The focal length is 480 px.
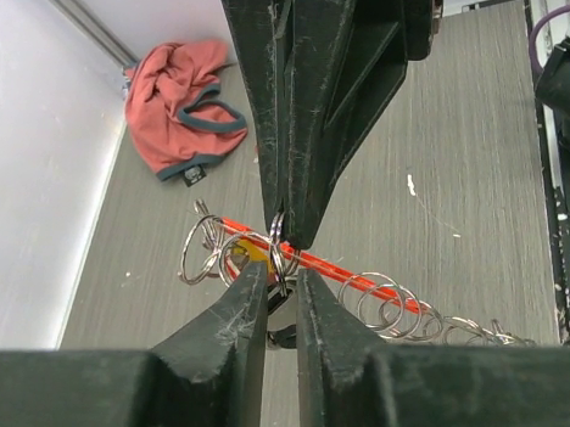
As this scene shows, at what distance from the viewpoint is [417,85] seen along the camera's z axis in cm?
67.2

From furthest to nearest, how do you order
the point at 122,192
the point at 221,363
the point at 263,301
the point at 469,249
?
the point at 122,192 > the point at 469,249 > the point at 263,301 > the point at 221,363

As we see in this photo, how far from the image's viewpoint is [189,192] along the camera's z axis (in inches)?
30.46

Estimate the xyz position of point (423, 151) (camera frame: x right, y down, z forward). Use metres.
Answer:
(0.181, -0.081, 0.623)

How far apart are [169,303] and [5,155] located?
343mm

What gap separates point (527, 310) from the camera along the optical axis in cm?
49.1

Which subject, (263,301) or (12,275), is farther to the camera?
(12,275)

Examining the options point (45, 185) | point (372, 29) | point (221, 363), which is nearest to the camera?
point (221, 363)

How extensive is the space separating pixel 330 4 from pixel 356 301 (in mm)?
488

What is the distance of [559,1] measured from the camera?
2.067 ft

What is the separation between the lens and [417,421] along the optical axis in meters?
0.03

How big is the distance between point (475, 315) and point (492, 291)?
33 mm

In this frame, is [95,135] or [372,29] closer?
[372,29]

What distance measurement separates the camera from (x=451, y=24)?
693 mm

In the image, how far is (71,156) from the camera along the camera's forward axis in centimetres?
83.5

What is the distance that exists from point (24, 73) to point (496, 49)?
0.72 meters

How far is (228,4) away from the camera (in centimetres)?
13.0

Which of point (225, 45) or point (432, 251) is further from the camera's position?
point (225, 45)

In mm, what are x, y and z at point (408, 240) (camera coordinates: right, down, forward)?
(150, 33, 580)

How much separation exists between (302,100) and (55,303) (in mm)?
777

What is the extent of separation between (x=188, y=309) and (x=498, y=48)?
56.0 cm

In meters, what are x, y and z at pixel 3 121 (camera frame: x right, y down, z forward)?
(-0.433, -0.142, 0.729)

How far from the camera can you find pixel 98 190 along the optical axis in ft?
2.85
